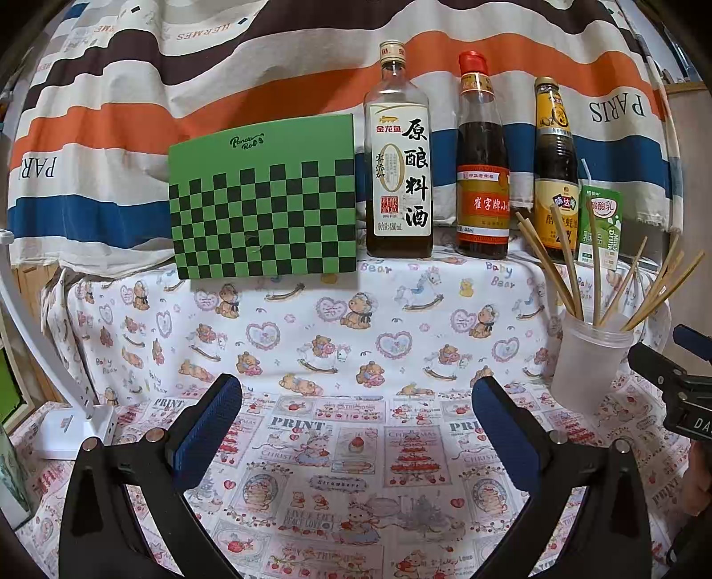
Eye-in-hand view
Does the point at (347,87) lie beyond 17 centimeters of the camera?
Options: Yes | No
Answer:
Yes
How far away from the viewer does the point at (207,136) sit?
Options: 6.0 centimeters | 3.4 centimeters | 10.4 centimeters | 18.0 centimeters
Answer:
18.0 centimeters
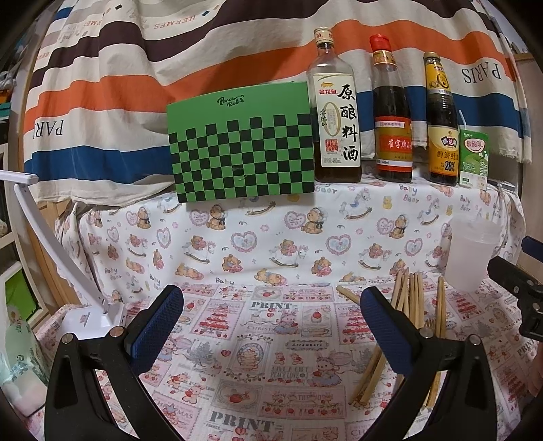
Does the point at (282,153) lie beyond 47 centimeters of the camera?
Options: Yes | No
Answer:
No
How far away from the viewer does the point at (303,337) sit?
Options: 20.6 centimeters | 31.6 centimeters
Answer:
20.6 centimeters
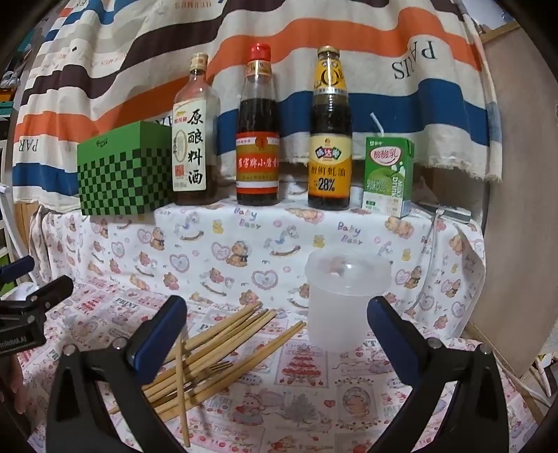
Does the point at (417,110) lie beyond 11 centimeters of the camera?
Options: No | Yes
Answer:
Yes
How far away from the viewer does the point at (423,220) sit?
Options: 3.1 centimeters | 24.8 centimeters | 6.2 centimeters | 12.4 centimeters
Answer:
24.8 centimeters
